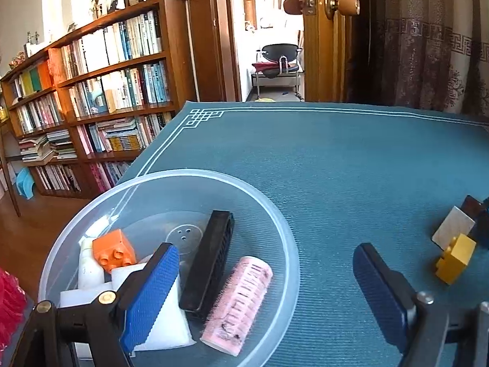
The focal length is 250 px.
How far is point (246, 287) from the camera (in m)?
0.15
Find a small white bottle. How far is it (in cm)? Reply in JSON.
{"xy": [87, 266], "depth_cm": 16.5}
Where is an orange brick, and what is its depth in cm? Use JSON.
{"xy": [114, 256], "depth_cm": 17.8}
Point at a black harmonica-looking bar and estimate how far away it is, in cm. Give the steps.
Pixel: (209, 262)
Edges: (193, 259), (224, 270)
Size in pixels = √((224 - 193)² + (270 - 259)²) = 33 px
Physical size ≈ 2.3 cm
Distance from the camera = focal length × physical size / size in pixels = 250 × 2.3 / 33 = 17.4 cm
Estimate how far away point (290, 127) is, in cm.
39.7
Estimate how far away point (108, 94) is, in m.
1.07
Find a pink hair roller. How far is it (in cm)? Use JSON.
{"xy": [239, 302], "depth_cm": 14.5}
